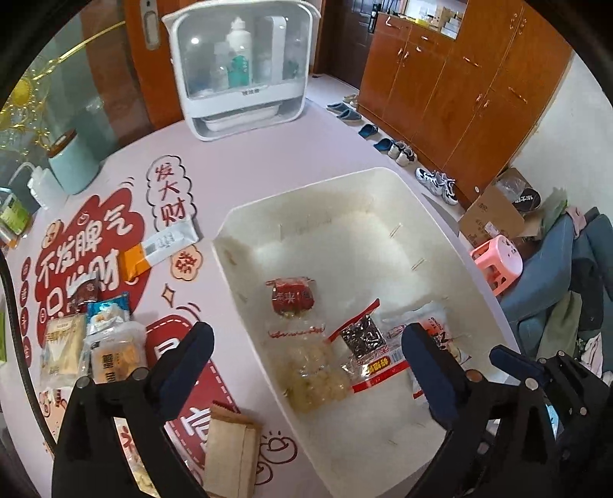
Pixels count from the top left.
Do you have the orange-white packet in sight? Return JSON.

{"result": true}

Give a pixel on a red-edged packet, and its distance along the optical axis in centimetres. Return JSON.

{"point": [364, 345], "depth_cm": 24}

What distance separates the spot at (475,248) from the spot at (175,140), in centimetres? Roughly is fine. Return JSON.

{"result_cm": 155}

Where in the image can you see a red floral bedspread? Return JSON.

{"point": null}

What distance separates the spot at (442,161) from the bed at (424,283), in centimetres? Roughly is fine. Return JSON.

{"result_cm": null}

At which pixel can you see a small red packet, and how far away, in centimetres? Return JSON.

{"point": [292, 297], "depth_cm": 25}

